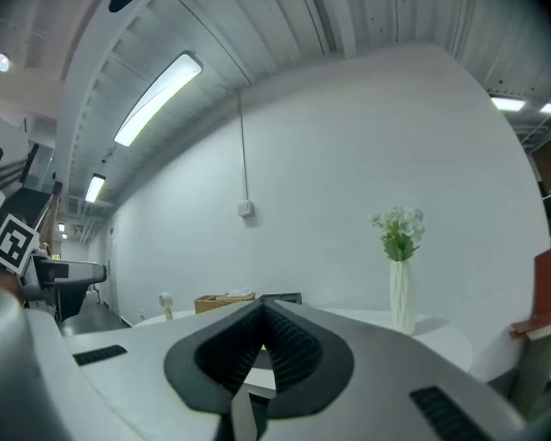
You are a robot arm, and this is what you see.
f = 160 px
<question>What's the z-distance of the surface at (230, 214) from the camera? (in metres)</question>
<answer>Roughly 1.036 metres from the viewpoint.</answer>
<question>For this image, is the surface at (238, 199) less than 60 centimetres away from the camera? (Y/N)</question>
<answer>N</answer>
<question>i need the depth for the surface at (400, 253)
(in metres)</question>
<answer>The surface at (400, 253) sits about 0.349 metres away.</answer>
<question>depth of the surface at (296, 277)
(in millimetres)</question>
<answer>Close to 782 millimetres.</answer>
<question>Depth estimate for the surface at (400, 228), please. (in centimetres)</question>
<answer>Approximately 31.3 centimetres.</answer>
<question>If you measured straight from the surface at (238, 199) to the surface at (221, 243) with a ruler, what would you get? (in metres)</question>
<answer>Looks like 0.319 metres.</answer>
